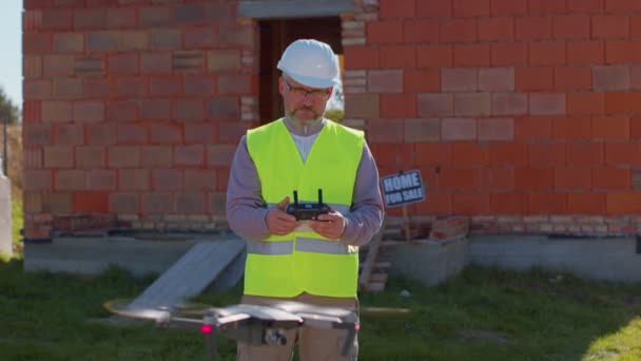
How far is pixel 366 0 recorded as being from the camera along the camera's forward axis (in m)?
11.1

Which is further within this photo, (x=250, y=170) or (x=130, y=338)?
(x=130, y=338)

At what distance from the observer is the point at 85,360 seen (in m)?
7.07

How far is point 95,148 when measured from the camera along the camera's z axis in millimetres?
11641

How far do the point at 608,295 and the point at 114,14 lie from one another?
613cm

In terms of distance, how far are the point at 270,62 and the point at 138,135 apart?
3.77 m

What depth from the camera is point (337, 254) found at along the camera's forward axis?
4.09 m

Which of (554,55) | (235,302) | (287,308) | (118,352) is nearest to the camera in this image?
(287,308)

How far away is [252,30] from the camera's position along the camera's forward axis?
1130 centimetres

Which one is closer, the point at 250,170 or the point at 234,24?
the point at 250,170

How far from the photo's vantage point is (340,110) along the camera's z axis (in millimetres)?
25641

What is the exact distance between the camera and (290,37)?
1516 centimetres

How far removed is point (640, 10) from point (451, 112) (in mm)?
2209

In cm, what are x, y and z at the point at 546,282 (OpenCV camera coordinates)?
(232, 104, 1059)

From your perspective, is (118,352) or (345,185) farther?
(118,352)

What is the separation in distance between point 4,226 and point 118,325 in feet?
20.1

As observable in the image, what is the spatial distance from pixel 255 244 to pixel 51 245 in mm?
7691

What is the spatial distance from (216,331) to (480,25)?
8.14 metres

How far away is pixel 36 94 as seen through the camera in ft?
38.7

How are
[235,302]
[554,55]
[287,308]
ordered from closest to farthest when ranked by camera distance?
1. [287,308]
2. [235,302]
3. [554,55]

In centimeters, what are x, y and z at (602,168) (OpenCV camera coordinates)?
(293, -13, 1073)

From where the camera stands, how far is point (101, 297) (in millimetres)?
9766

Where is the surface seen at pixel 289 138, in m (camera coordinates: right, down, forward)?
(-0.13, -0.17, 4.16)
